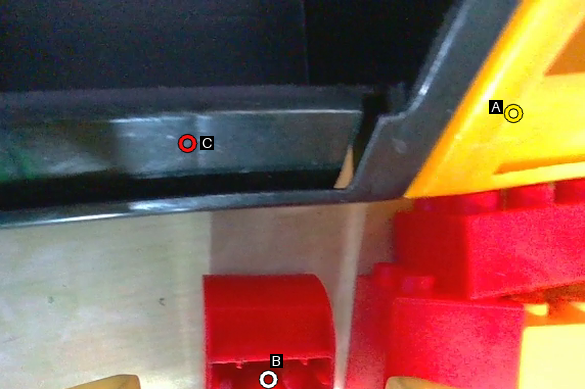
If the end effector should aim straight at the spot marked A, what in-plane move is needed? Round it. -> Slide 2 inches to the right and 2 inches up.
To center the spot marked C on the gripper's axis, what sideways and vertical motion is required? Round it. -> 1 inch to the left and 2 inches up to line up with the spot marked C.
